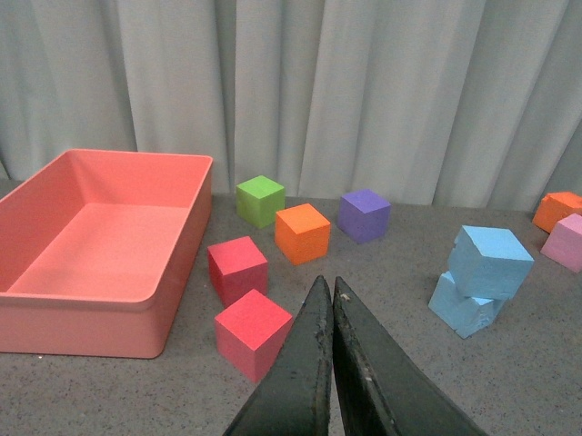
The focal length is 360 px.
how much farther point (524, 163) is than point (198, 253) (mm): 136
point (168, 388) distance from lens (mm): 368
which farther point (144, 401) or point (458, 83): point (458, 83)
point (370, 87) z distance from camera (mm): 614
range to point (181, 98) (mm): 613
